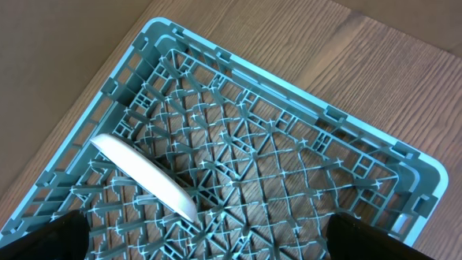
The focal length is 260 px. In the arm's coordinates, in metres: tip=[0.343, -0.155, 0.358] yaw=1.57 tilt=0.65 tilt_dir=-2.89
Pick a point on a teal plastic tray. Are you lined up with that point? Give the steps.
Teal plastic tray: pixel (277, 161)
Where the gripper would land if lowered vertically: (247, 192)
Gap right in the image ≈ 0.052 m
Gap up in the image ≈ 0.052 m
Image right, in the arm's axes = (cos(yaw), sin(yaw)) = (cos(1.57), sin(1.57)) = (0.001, 1.000)
Image up, in the arm's axes = (-sin(yaw), cos(yaw)) = (-1.000, 0.001)
Move = gap right × image right + gap up × image up = 0.052 × (0.001, 1.000) + 0.052 × (-1.000, 0.001) = (-0.052, 0.052) m
Target = tip + move = (0.343, -0.155) + (-0.052, 0.052) = (0.291, -0.103) m
Length of the move = √((-0.052)² + 0.052²) = 0.074 m
Lined up (within 0.02 m)? 0.074 ≥ 0.02, so no
